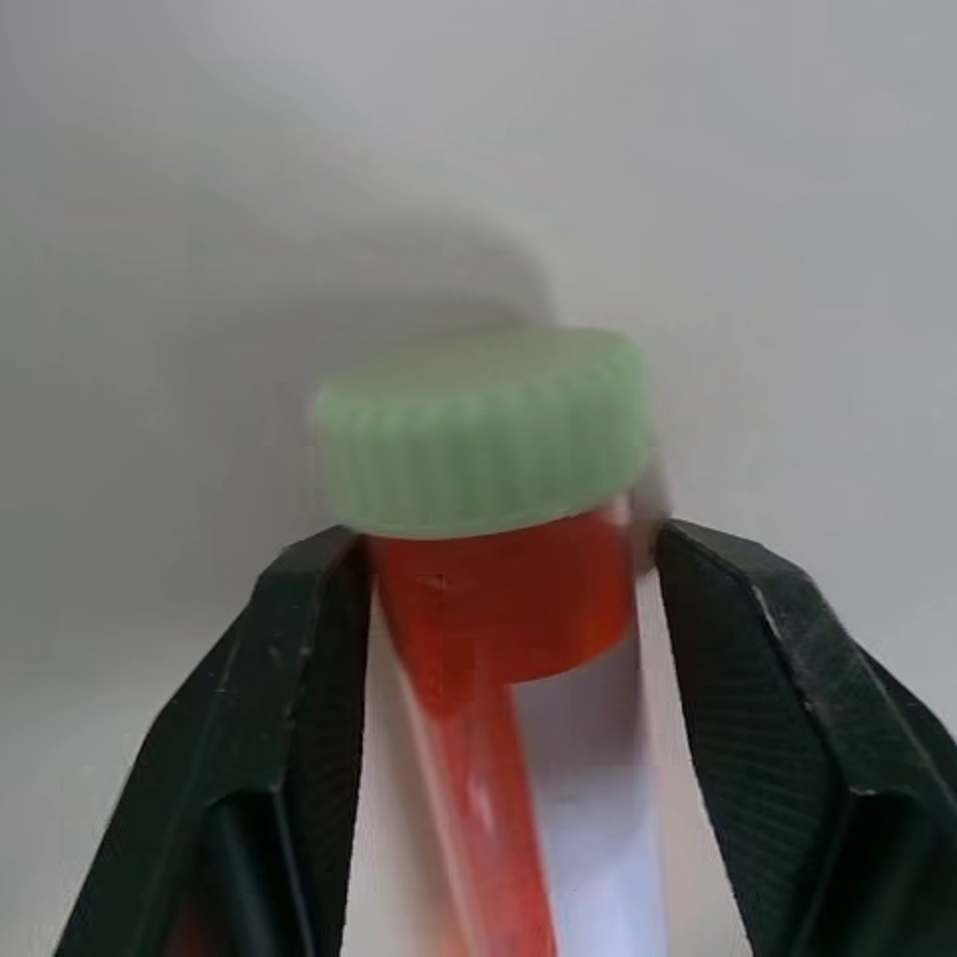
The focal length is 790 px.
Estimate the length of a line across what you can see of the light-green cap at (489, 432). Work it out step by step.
Real size ≈ 3.8 cm
Edges: (322, 458), (647, 408)
Apparent size = sqrt((647 - 322)^2 + (458 - 408)^2) = 329 px
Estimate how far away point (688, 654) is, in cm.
8.9
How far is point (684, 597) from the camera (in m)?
0.09
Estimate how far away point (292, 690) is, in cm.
6.6
